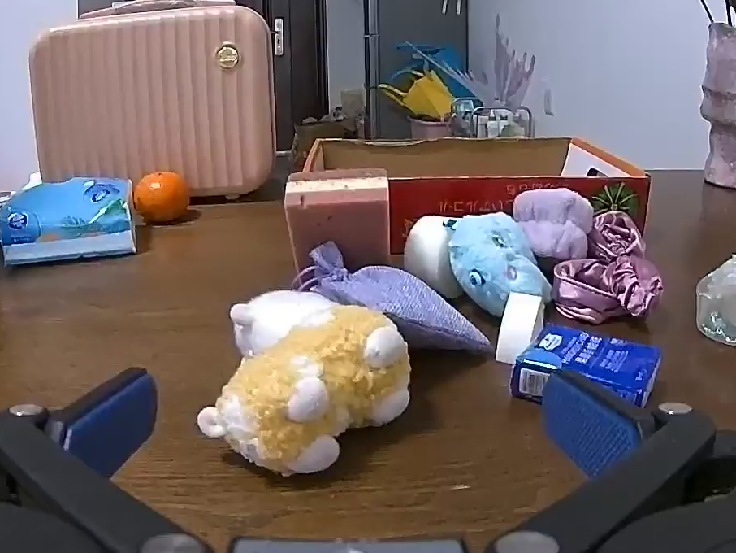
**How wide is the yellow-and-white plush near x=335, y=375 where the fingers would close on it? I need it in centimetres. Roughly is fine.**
5 centimetres

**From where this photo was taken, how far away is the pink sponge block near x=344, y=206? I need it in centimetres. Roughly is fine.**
40 centimetres

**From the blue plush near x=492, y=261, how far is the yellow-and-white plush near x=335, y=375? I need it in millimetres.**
164 millimetres

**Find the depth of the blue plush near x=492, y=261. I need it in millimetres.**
393 millimetres

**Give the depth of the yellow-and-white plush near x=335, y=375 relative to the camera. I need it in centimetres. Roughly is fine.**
27 centimetres

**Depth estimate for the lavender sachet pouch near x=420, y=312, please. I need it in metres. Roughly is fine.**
0.33 metres

